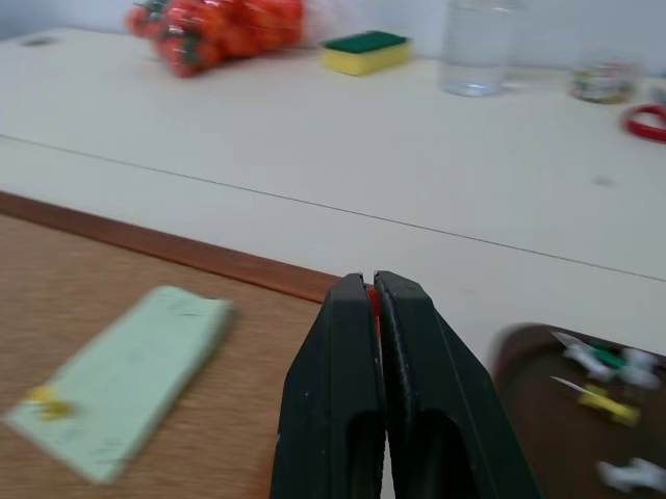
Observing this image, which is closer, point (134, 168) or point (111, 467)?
point (111, 467)

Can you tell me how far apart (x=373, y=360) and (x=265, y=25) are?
560 mm

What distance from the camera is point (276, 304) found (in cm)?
18.4

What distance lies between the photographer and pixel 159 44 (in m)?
0.504

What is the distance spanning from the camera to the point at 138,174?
0.311m

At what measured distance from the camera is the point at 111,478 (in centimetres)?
12.6

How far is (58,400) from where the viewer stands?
5.79 inches

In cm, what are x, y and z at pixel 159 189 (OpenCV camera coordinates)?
(-11.9, -4.3, 29.2)

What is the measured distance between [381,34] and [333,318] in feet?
1.823

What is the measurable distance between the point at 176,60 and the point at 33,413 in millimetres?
450

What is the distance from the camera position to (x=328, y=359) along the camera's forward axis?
66 mm

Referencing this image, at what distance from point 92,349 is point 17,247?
10.3 cm

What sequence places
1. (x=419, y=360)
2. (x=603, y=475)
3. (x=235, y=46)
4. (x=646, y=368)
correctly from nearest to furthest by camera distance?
(x=419, y=360), (x=603, y=475), (x=646, y=368), (x=235, y=46)

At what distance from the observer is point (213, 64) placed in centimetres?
53.5

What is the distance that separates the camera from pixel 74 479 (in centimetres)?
12.6

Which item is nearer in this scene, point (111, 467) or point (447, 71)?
point (111, 467)

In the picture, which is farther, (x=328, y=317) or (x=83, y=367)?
(x=83, y=367)

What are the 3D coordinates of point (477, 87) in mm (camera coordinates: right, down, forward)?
(156, -170, 425)

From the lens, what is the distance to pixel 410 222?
0.824 feet

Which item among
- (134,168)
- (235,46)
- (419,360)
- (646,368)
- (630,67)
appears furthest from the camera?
(235,46)

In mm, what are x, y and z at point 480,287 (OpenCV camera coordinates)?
(77, 19, 205)

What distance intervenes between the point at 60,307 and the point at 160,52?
1.424 ft

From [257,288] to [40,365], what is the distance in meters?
0.091
